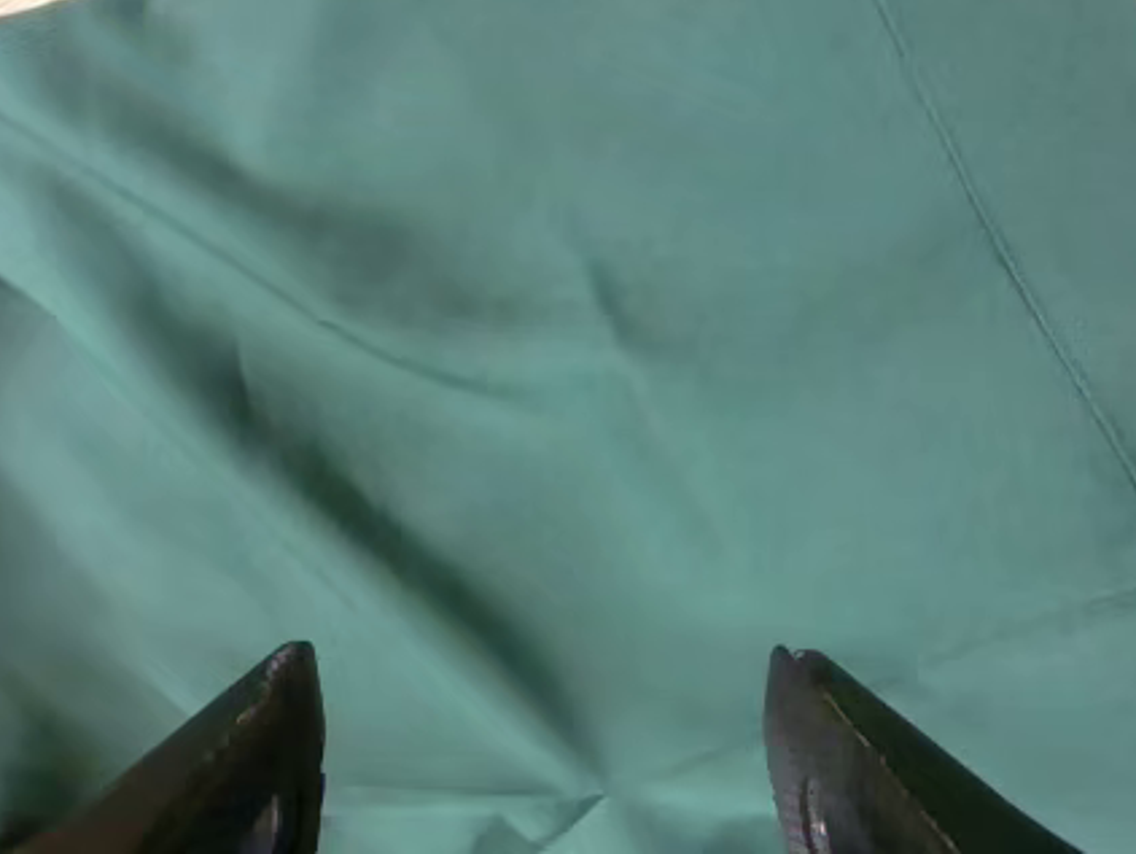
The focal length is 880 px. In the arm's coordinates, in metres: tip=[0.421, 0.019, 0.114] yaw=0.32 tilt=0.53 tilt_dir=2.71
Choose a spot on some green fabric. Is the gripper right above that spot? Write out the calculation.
Green fabric: pixel (563, 289)
Where the gripper would land: (772, 478)
Error right in the image: about -0.054 m
Error up in the image: about 0.044 m
Image right, in the arm's axes = (cos(yaw), sin(yaw)) = (cos(0.32), sin(0.32)) = (0.949, 0.315)
Image up, in the arm's axes = (-sin(yaw), cos(yaw)) = (-0.315, 0.949)
Move = error right * image right + error up * image up = -0.054 * (0.949, 0.315) + 0.044 * (-0.315, 0.949) = (-0.065, 0.025) m
New position = tip + move = (0.421, 0.019) + (-0.065, 0.025) = (0.356, 0.044) m
Distance to move = sqrt((-0.065)^2 + 0.025^2) = 0.070 m
Lined up (within 0.02 m)? 0.070 >= 0.02, so no
